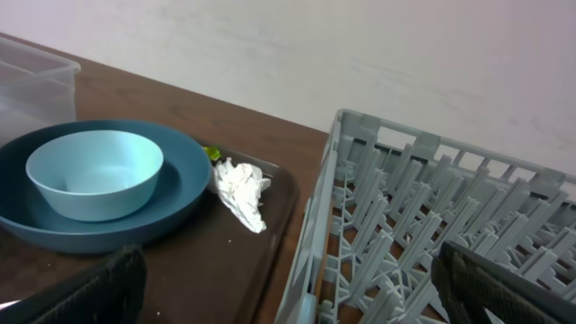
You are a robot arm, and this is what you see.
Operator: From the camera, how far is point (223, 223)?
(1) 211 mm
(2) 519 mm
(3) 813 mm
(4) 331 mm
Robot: 4
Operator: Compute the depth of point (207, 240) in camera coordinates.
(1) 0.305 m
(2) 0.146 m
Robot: 1
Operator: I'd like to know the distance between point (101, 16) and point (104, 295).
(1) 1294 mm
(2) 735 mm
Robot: 2
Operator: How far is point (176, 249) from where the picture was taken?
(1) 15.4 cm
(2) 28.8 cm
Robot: 2
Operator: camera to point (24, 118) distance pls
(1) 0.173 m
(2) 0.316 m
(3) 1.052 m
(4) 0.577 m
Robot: 2
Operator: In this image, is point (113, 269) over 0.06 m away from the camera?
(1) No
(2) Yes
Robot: 2
